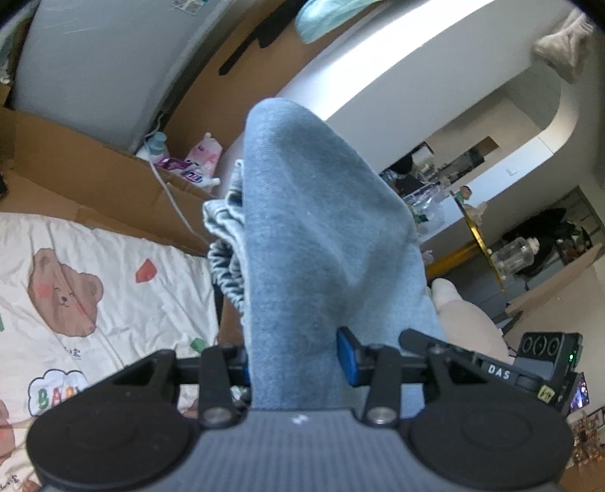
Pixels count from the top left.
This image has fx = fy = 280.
Report the depth value at the spot at 112,100. Report lengths in cm. Roughly is fine. Say it as you would aloud.
Forty-one centimetres.

What is the depth value of the spot at 179,138 (cm)? Roughly is fine. Say it as you would aloud.
Seventy-six centimetres.

What's nearer the camera in this picture, the spot at 166,362 or the spot at 374,102?
The spot at 166,362.

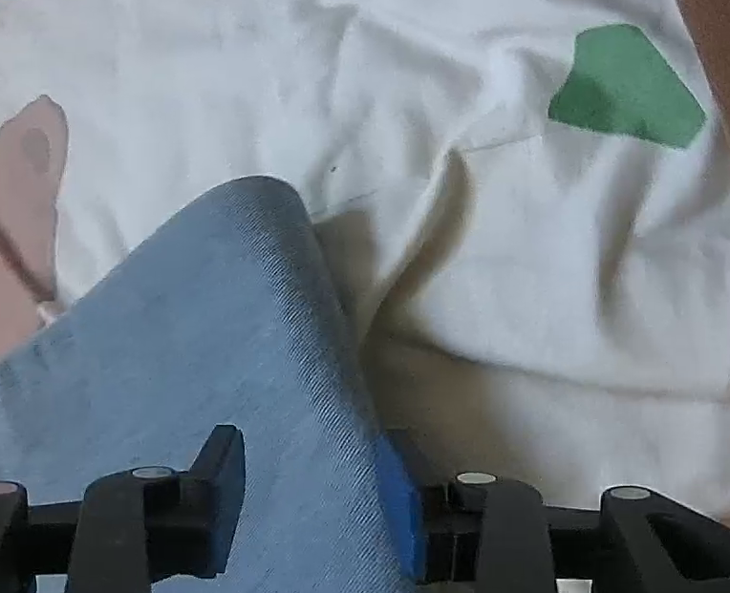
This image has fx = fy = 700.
Report the depth value at the spot at 410,10. Report lengths in cm. Roughly is fine. Say it as you would aloud.
Twenty-seven centimetres.

What is the depth value of the spot at 493,150 (cm)? Roughly is fine. Say it as you would aloud.
Twenty-four centimetres.

What's nearer the camera in this picture, the spot at 579,211 or the spot at 102,426?
The spot at 579,211.

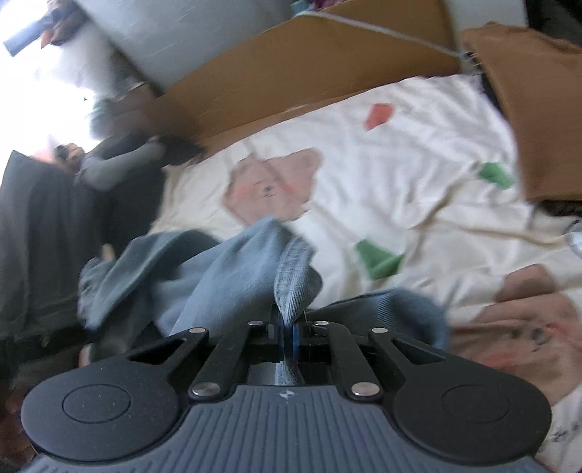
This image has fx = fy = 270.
Report the depth value at the spot at 245,37. Report lengths in cm. Roughly is fine. Say it as you would aloud.
Fifty centimetres.

What is the depth value of the spot at 70,178 (cm)? Roughly is fine. Say it as you would aloud.
Sixty-two centimetres.

What's nearer the camera in this picture, the spot at 467,263 or the spot at 431,132?
The spot at 467,263.

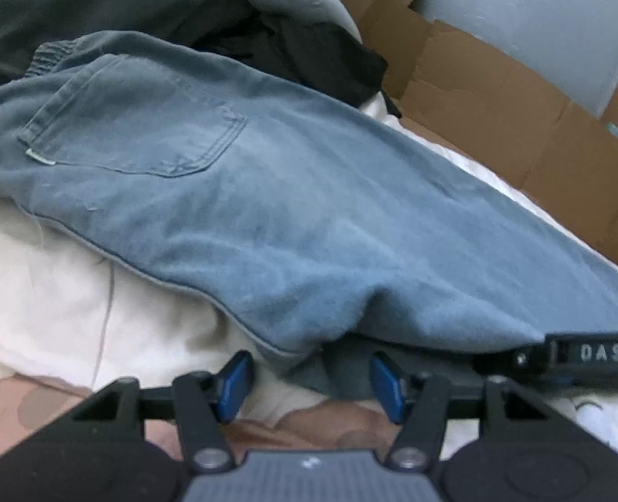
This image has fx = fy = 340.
Report the depth value at the spot at 455,361. Report lengths in cm. Roughly is fine. Say it as you would aloud.
Eighteen centimetres.

What is the depth value of the spot at 271,14 (cm)? Roughly is fine. Say it as you would aloud.
Thirty-one centimetres.

What's nearer the camera in this picture, the spot at 474,364 or the spot at 282,16?
The spot at 474,364.

